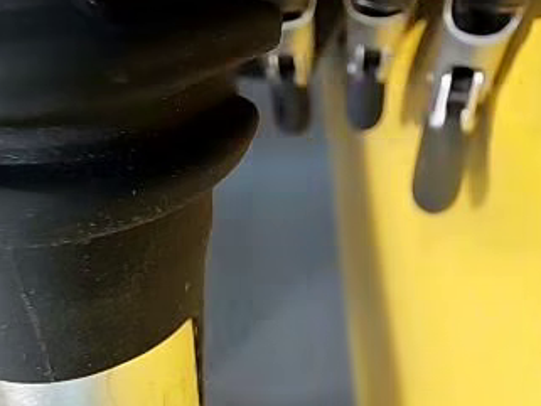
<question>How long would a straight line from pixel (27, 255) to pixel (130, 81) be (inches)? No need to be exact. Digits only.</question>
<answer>1</answer>
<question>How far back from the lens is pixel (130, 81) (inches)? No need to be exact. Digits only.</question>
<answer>2</answer>
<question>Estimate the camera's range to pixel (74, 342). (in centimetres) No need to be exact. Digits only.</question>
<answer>8</answer>
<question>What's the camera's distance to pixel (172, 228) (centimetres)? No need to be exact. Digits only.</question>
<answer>7</answer>
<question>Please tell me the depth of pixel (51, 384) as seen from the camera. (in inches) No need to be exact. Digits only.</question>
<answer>3</answer>
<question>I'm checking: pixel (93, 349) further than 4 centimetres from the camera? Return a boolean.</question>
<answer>True</answer>
